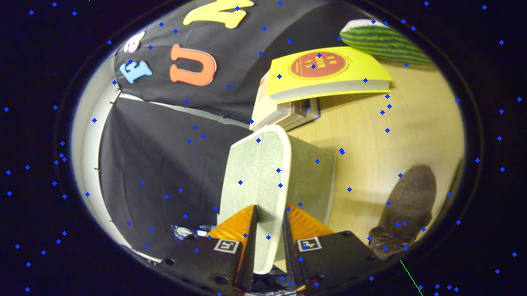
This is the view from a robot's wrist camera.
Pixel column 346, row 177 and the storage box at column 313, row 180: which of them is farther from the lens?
Pixel column 346, row 177

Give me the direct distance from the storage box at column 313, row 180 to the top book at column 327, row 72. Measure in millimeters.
234 mm

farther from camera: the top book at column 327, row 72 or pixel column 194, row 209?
Pixel column 194, row 209

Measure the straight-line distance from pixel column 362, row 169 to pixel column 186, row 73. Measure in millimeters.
894 mm

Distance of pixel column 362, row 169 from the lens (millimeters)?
193 mm

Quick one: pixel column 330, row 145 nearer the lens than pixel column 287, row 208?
No

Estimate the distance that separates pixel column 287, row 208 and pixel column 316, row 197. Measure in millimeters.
96 mm

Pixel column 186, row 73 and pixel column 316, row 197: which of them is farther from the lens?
Pixel column 186, row 73

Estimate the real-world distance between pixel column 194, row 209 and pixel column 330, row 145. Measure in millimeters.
1253 mm

